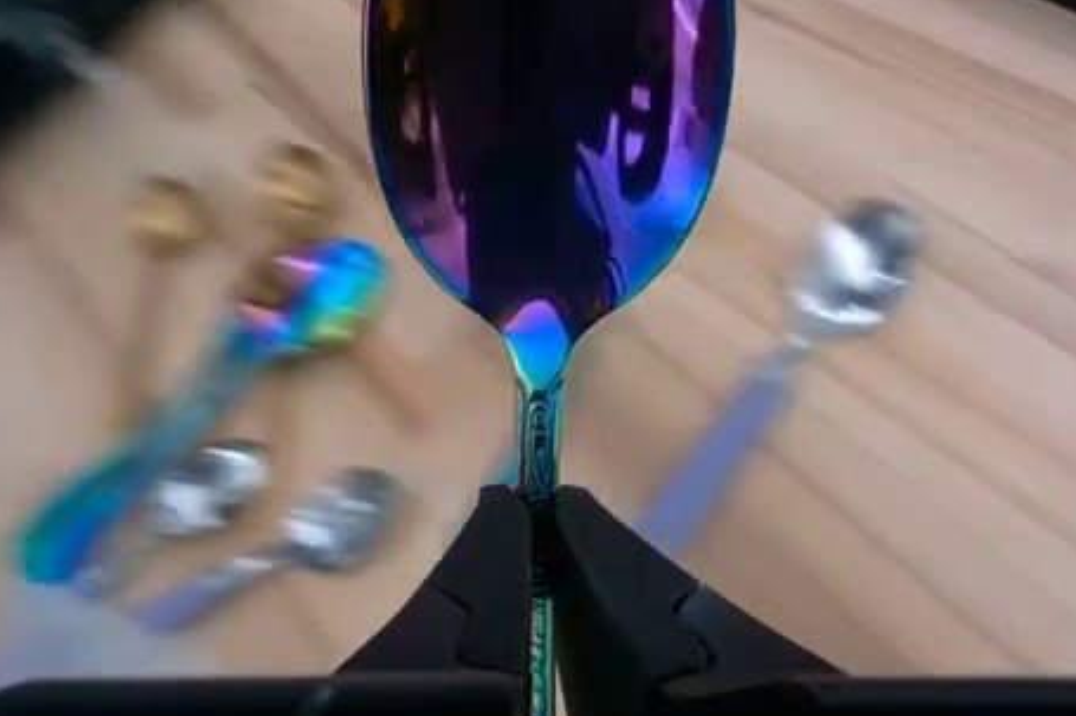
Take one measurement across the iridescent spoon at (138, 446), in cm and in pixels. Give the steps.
Real size ~ 20.4 cm
Edges: (14, 557), (364, 246)
Apparent size = sqrt((364 - 14)**2 + (557 - 246)**2) = 468 px
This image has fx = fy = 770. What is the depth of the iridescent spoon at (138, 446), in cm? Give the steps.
Distance = focal length * real size / apparent size = 770 * 20.4 / 468 = 33.6 cm
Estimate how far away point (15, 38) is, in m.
0.435
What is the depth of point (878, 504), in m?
0.255
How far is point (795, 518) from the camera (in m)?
0.260
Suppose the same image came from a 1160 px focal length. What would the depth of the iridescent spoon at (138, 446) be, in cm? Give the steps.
Distance = focal length * real size / apparent size = 1160 * 20.4 / 468 = 50.6 cm
